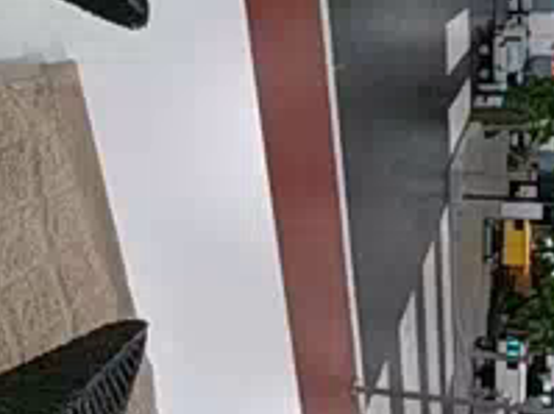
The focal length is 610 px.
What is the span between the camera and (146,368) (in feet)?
1.197

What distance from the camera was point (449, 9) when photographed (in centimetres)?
627.4

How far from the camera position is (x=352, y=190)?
11.267 ft

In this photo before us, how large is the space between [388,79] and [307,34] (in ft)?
4.774

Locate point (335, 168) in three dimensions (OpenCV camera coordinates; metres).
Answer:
(0.313, -0.204, 3.155)

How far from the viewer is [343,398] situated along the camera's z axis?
3.457 m

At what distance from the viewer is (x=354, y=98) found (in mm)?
3445

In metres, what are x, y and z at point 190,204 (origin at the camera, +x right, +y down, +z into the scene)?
(-0.055, -0.002, 0.417)

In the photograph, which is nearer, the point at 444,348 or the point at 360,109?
the point at 360,109

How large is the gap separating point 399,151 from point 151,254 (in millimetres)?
4227

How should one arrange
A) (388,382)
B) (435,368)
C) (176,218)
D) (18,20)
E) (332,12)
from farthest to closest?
(435,368) > (388,382) > (332,12) > (176,218) > (18,20)

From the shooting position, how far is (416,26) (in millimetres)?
4790

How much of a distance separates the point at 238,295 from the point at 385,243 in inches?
148.19

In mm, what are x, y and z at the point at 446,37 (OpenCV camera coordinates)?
(1819, -1827, 6204)

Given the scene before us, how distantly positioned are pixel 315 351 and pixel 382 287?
1226mm

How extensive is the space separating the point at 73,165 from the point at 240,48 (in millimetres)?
198

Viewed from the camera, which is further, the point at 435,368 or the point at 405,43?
the point at 435,368

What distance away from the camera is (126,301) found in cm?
34.5

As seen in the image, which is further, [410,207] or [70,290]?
[410,207]

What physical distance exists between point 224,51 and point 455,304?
7038 mm

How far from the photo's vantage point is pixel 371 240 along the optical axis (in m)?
3.822

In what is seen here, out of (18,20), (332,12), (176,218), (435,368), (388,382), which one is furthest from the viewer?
(435,368)

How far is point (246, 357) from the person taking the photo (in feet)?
1.627
